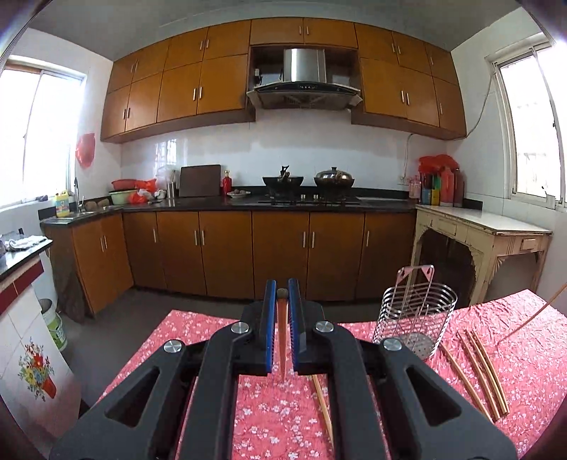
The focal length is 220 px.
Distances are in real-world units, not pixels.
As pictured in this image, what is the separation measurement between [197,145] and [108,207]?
102.8 cm

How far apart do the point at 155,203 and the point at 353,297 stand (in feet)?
5.60

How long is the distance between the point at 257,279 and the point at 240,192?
72.5cm

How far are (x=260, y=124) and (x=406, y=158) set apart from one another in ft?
4.54

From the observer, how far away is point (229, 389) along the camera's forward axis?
1.96 inches

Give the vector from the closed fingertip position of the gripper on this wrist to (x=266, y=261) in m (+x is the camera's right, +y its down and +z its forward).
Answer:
(-0.108, 0.174, 1.306)

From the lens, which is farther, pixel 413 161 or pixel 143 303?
pixel 413 161

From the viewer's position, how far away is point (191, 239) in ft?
4.66

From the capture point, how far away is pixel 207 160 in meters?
1.83

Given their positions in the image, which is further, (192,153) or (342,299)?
(192,153)

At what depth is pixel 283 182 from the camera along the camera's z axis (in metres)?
1.46

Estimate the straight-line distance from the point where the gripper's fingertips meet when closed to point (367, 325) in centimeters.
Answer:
37.5

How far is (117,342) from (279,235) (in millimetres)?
1239

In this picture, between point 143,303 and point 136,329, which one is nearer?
point 136,329

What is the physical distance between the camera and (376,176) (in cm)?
179.7

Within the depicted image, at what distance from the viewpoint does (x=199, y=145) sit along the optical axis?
1807mm

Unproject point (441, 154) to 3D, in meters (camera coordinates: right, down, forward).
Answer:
(1.609, -0.776, 1.704)

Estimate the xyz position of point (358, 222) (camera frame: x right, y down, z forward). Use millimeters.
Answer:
(483, -52, 1348)

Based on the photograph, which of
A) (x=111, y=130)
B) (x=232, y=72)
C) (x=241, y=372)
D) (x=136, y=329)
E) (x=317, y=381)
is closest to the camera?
(x=241, y=372)

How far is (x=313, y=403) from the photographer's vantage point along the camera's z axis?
9.21 inches

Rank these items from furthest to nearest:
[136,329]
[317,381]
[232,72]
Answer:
[232,72] → [136,329] → [317,381]

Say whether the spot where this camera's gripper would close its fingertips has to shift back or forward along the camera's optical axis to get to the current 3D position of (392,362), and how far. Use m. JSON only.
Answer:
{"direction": "back", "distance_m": 0.074}

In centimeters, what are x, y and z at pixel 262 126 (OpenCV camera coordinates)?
(-17.7, -90.5, 174.9)

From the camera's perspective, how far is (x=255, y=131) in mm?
1761

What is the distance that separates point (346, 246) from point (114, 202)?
2084 millimetres

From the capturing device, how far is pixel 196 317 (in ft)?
1.39

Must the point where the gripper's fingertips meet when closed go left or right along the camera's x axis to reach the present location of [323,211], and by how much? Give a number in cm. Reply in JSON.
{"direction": "right", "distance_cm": 25.0}
